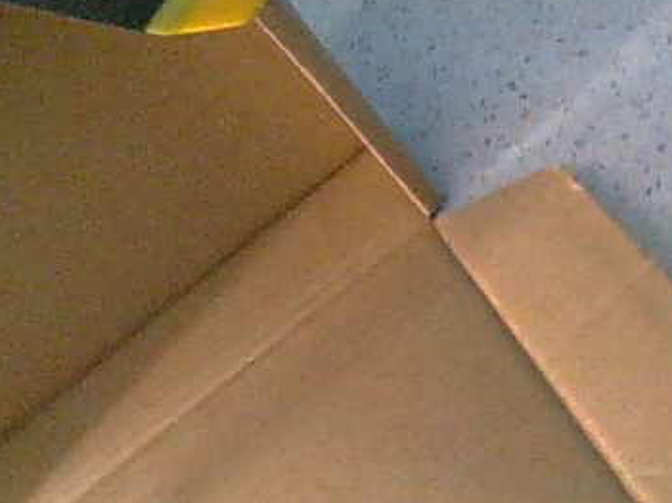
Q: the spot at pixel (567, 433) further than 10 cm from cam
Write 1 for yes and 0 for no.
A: 1
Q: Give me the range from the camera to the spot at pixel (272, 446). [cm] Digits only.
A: 26.9
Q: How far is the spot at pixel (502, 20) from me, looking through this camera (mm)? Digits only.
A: 302
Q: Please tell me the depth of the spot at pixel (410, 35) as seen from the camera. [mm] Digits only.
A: 323
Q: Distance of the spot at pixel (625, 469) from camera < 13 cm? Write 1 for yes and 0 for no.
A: 0
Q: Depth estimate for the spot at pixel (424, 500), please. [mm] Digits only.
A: 233
